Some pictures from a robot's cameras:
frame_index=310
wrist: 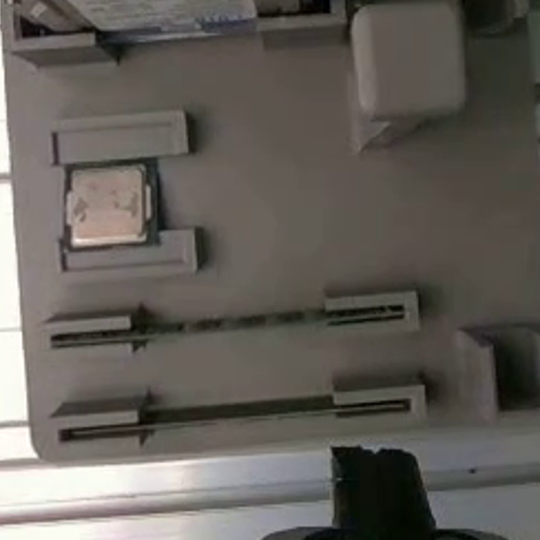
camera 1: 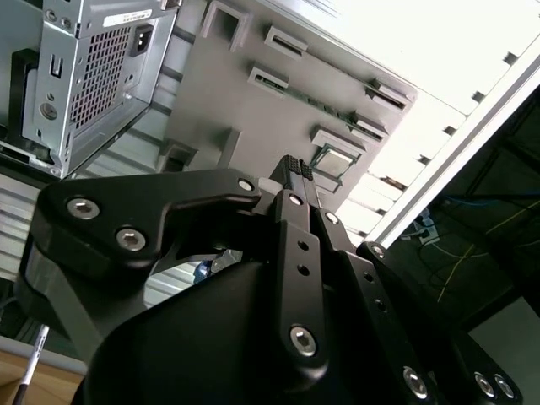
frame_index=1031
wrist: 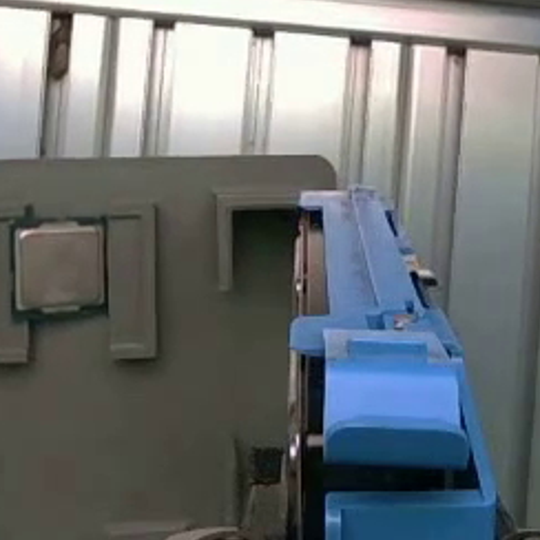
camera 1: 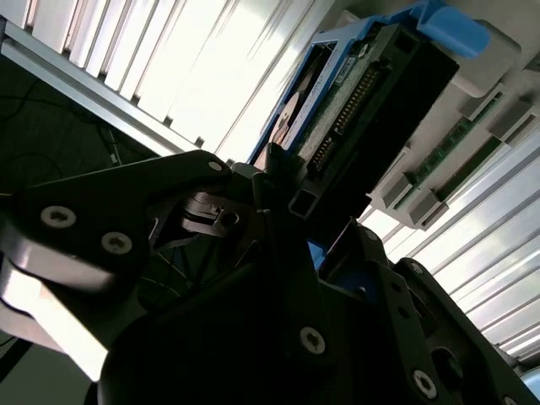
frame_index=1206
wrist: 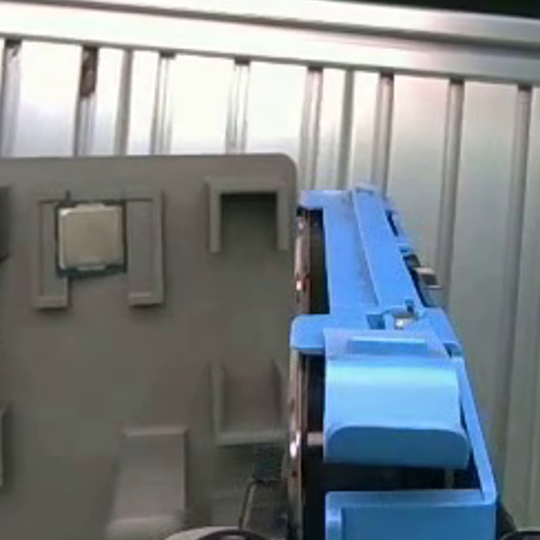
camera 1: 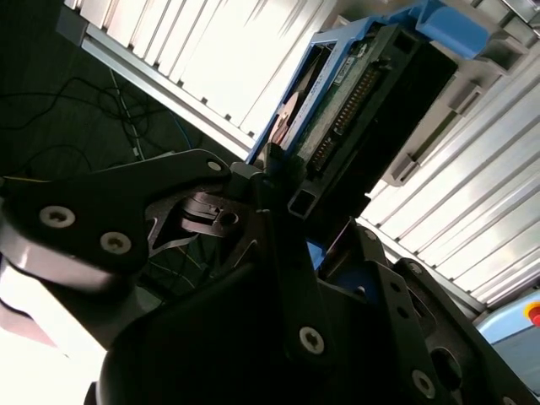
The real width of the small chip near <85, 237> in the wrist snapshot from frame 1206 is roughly 3cm.
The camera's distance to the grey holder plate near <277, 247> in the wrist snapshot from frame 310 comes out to 36cm.
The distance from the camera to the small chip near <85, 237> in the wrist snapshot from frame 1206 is 44cm.
